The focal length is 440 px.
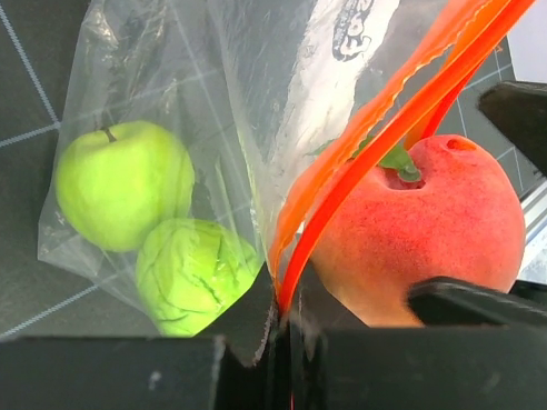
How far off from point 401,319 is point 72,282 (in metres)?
0.25

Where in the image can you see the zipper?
[408,105]

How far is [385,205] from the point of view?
0.415 feet

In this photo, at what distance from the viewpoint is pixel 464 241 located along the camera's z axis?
11.7 centimetres

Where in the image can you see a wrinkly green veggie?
[197, 271]

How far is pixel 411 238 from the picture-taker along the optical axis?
12.0 cm

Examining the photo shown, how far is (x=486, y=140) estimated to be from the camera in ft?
1.82

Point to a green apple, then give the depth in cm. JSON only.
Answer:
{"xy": [119, 182], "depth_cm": 27.9}

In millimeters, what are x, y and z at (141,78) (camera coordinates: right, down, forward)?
(-92, -89, 311)

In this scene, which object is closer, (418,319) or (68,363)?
(68,363)

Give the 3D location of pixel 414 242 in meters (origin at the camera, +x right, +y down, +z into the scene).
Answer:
(0.039, 0.011, 0.120)

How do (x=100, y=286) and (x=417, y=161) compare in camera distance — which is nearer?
(x=417, y=161)

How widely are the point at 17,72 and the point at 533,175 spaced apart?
651 millimetres

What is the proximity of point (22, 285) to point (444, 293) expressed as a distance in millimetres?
270

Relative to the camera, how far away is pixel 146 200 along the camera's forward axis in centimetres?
28.2

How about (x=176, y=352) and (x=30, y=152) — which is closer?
(x=176, y=352)

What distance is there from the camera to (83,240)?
11.78 inches

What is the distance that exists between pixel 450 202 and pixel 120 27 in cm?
27.0

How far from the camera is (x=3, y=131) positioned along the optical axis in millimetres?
274

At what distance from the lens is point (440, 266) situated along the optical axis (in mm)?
115
